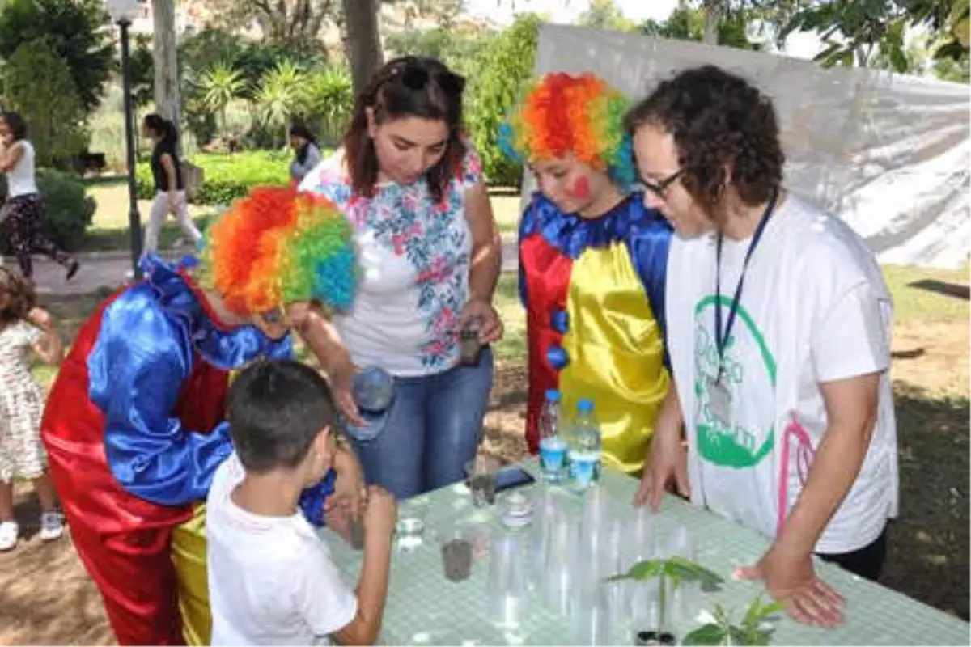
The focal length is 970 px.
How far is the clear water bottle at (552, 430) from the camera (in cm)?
281.8
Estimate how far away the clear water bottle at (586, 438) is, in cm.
285.7
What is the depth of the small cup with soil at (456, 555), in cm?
228.3
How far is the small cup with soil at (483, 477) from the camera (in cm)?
270.3
